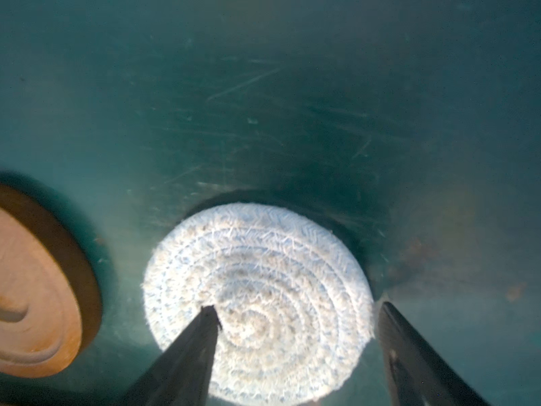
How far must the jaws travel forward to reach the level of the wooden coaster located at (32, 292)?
2.1cm
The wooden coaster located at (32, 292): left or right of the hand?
left
